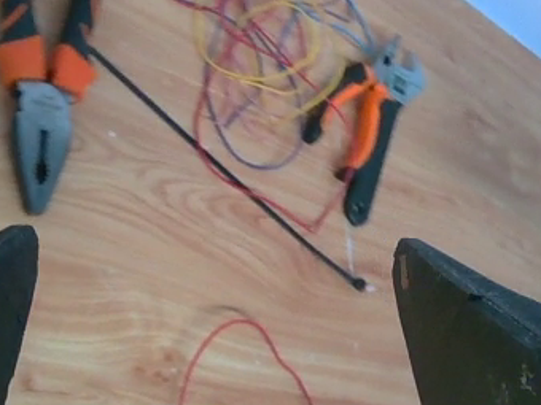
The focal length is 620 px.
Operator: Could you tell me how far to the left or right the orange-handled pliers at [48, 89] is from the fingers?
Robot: 8.9 cm left
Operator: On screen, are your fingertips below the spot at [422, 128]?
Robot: yes
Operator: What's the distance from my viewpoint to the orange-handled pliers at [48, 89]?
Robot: around 32.1 cm
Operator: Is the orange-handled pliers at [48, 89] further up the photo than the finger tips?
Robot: yes
